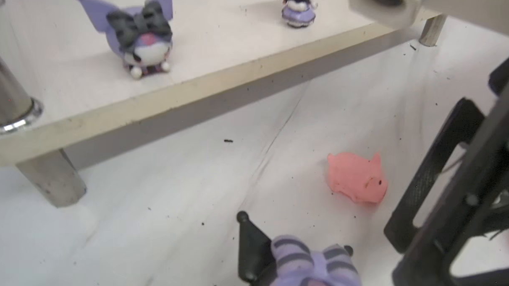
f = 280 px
### Going left to right through the image, is the purple figurine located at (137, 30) the first of the purple figurine and the pig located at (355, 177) you would count? Format: JSON
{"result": "yes"}

### If the picture were mirrored vertically, on which side of the purple figurine would the pig show up, right or left? Format: JSON
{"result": "right"}

### Towing the purple bow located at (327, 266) and the pig away from the lens together, is the purple bow the trailing one? Format: JSON
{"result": "yes"}

